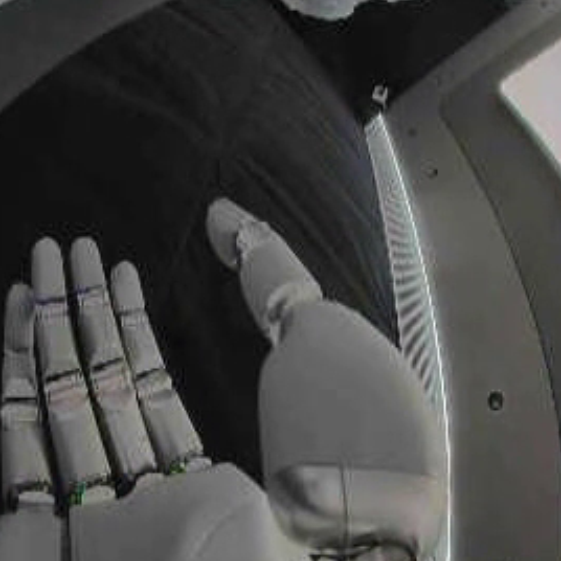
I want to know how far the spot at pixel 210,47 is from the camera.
111.2 cm
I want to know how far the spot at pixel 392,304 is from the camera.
162.6 cm
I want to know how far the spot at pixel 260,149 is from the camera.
107.9 cm
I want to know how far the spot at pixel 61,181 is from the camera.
45.3 cm
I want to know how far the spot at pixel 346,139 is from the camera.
205.9 cm
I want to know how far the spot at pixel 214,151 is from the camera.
86.0 cm
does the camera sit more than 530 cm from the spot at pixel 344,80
no
